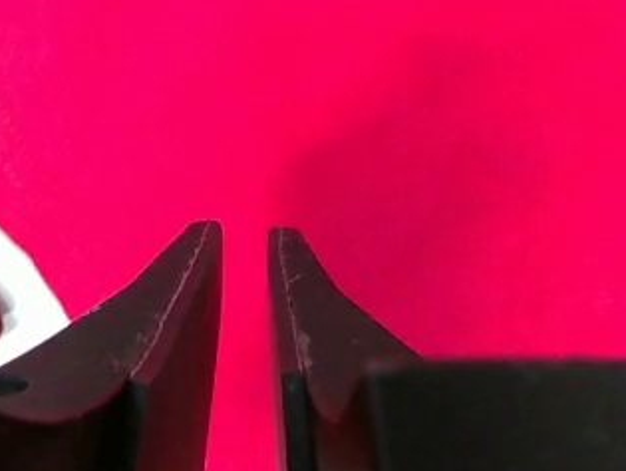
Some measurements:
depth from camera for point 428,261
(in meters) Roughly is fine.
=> Estimated at 0.19 meters.
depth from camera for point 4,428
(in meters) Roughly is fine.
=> Estimated at 0.04 meters.
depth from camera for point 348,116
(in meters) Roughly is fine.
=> Estimated at 0.19 meters.
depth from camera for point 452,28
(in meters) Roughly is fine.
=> Estimated at 0.18 meters.
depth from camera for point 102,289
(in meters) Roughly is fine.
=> Estimated at 0.20 meters.
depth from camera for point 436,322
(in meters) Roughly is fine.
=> Estimated at 0.20 meters.
